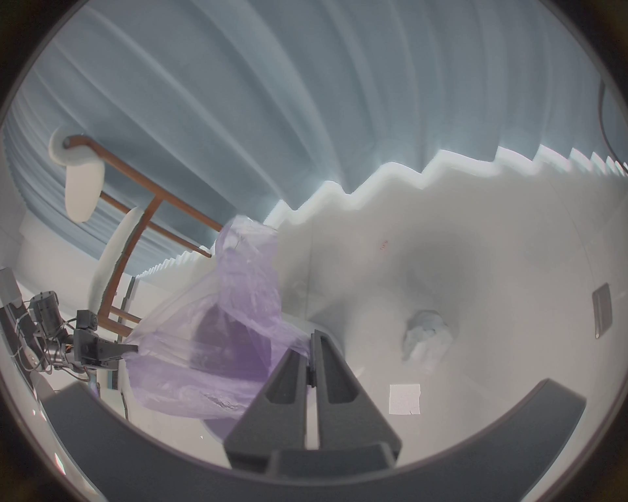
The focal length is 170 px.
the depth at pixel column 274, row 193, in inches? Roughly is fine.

Around 25 in.

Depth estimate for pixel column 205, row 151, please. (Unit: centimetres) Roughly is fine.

Roughly 41 cm from the viewpoint.

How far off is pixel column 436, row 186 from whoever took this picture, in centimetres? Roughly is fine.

40 cm, roughly.

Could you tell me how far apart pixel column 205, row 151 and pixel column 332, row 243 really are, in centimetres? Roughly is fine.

approx 47 cm

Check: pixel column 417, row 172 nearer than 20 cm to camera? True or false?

false

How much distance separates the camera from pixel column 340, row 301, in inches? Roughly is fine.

About 16 in from the camera.

